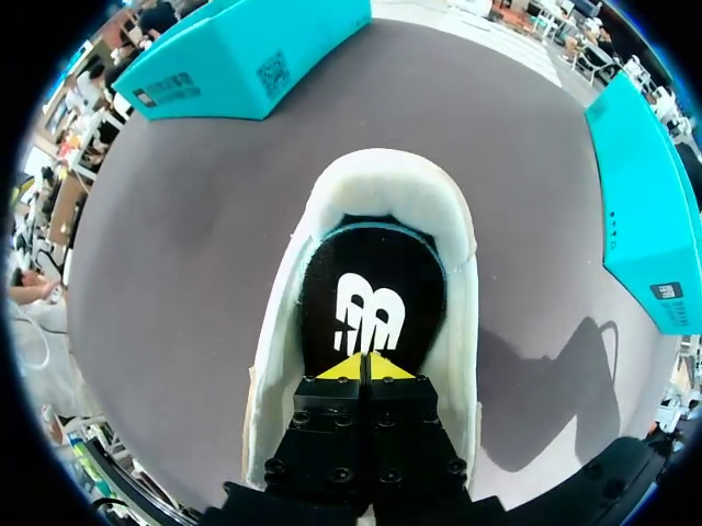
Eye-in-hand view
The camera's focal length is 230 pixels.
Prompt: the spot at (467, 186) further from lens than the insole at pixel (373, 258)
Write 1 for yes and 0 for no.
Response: 1

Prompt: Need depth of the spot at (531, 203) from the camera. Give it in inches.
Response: 6.7 inches.

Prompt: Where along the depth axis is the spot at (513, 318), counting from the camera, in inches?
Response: 6.2 inches.

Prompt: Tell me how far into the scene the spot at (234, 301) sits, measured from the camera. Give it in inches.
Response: 6.6 inches.

